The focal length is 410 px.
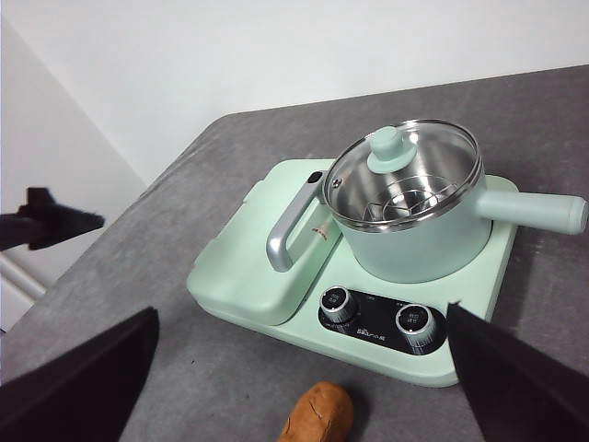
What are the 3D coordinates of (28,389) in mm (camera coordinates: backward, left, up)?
(-78, 52, -32)

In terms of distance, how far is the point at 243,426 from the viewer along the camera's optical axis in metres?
0.451

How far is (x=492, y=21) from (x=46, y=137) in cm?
137.4

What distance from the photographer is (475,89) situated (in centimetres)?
73.2

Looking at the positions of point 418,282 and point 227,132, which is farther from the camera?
point 227,132

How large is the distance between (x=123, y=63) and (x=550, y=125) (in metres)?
1.098

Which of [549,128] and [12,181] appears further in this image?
[12,181]

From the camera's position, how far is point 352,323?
0.418 m

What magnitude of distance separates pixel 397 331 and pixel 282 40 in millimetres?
722

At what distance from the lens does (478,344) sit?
101 millimetres

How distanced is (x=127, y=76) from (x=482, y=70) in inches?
38.69

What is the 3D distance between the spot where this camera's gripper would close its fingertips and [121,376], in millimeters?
51

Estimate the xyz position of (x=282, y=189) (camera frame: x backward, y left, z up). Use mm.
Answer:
(-594, 29, 44)

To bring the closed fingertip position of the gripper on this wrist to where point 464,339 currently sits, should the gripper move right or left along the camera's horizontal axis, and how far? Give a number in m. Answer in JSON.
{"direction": "right", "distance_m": 0.041}

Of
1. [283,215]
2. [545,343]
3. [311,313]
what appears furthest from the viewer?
[283,215]

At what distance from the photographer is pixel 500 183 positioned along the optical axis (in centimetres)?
47.2

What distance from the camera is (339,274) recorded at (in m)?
0.475

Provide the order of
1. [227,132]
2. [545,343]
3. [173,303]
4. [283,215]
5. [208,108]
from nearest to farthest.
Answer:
1. [545,343]
2. [283,215]
3. [173,303]
4. [227,132]
5. [208,108]

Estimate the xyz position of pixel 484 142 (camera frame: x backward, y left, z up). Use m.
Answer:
(-0.621, -0.272, 0.115)

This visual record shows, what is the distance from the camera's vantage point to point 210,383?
0.511m

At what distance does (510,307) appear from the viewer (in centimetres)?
42.3

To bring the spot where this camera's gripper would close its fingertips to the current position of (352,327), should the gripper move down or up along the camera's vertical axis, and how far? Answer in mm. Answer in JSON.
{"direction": "down", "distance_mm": 78}

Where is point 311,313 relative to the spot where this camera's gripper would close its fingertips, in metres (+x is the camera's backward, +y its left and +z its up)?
(-0.328, -0.009, -0.073)

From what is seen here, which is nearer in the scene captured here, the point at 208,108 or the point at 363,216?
the point at 363,216

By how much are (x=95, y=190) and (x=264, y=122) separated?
0.871 m

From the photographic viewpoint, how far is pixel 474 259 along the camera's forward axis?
1.360ft

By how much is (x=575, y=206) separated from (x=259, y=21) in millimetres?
763
